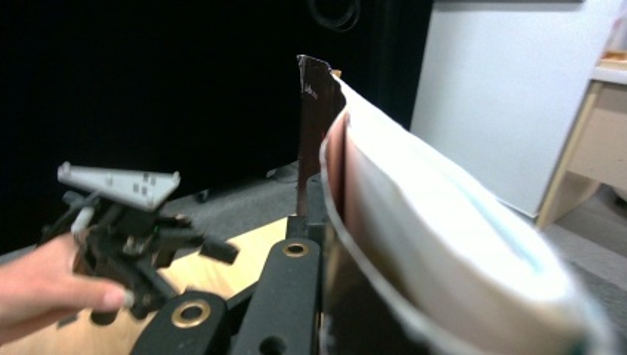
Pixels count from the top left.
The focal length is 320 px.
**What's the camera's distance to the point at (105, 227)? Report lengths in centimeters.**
The point at (105, 227) lies at roughly 26.3 cm from the camera.

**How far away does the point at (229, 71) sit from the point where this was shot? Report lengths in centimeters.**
Along the camera's viewing axis, the point at (229, 71) is 130.7 cm out.

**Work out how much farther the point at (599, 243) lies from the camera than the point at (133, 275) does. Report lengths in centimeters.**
The point at (599, 243) is farther from the camera than the point at (133, 275) by 106.5 cm.

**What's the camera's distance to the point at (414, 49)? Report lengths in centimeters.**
The photo places the point at (414, 49) at a depth of 139.5 cm.

